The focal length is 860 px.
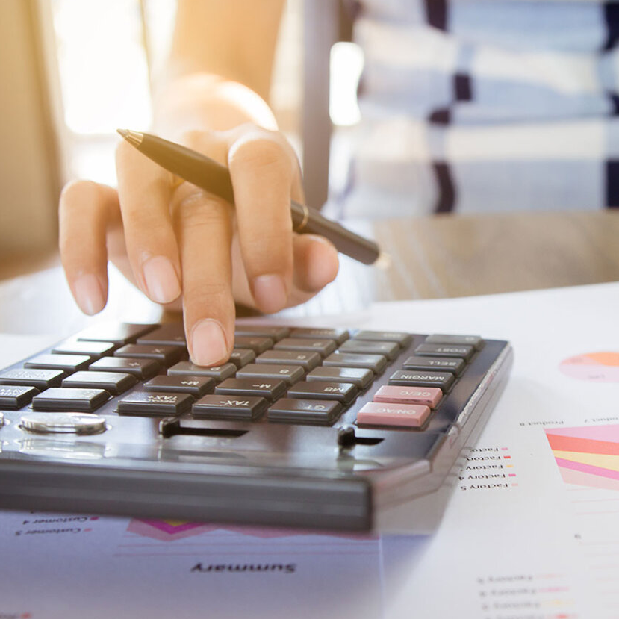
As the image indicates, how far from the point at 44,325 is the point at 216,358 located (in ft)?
0.75

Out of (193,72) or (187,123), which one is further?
(193,72)

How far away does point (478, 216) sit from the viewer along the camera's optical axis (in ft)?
2.59

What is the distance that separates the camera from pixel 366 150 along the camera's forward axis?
2.93 feet

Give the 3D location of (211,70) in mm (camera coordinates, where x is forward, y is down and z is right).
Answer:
(807, -222, -91)

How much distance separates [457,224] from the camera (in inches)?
29.9

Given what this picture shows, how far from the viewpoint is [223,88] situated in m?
0.69

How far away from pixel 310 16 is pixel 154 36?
2.22 meters

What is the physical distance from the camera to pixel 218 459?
235mm

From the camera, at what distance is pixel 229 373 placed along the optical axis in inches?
13.5

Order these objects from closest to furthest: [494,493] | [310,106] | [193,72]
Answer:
[494,493]
[193,72]
[310,106]

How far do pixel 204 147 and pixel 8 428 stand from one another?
265 millimetres

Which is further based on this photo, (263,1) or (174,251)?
(263,1)

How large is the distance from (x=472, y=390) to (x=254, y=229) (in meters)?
0.16

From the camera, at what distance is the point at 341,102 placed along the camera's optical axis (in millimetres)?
3451

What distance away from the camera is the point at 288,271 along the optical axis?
0.44 metres

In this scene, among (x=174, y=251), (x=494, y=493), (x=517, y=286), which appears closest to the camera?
(x=494, y=493)

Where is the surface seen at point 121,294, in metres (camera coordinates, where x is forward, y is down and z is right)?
(0.63, -0.01, -0.14)

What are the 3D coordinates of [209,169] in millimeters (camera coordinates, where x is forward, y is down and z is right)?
(451, -73, -52)

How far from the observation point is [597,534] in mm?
246

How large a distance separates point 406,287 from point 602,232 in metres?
0.21

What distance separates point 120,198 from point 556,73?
513 mm

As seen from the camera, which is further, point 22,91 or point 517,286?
point 22,91
